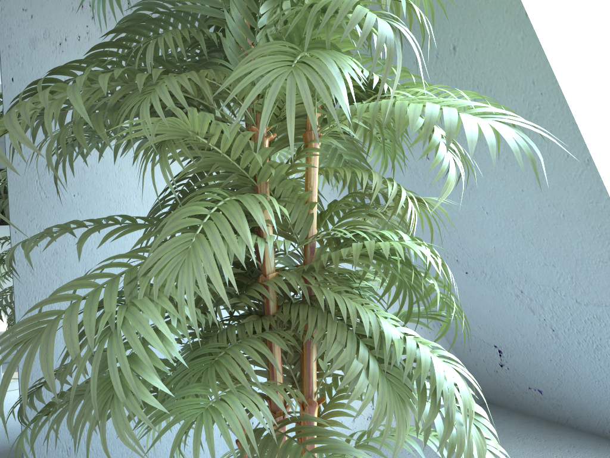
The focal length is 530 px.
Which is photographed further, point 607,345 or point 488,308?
point 488,308

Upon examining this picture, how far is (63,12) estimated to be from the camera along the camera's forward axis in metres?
1.79

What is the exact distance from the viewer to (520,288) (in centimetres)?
207

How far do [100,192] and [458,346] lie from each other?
1874 mm

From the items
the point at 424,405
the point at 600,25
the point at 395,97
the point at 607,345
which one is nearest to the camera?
the point at 424,405

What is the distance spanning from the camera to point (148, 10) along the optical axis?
1200 mm

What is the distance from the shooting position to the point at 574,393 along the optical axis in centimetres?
229

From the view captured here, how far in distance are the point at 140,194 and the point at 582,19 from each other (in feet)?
4.96

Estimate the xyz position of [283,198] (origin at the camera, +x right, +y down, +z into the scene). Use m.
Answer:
(-0.04, -0.05, 0.94)

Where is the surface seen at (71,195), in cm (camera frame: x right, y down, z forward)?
(-79, -11, 179)

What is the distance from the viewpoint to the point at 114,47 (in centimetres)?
106

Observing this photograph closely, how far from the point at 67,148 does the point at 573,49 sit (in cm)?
131

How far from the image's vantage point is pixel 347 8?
58 cm

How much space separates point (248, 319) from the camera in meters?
0.91

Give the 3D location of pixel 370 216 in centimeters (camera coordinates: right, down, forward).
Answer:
(14, -3, 112)

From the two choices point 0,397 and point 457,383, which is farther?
point 457,383

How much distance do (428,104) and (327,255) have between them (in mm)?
309

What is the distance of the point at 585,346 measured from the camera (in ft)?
6.70

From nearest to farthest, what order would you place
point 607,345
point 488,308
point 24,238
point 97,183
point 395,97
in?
point 395,97, point 24,238, point 97,183, point 607,345, point 488,308

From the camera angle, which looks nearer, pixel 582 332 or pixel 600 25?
pixel 600 25

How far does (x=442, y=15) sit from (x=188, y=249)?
3.79ft

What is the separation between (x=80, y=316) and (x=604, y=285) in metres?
1.77

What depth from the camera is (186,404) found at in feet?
2.36
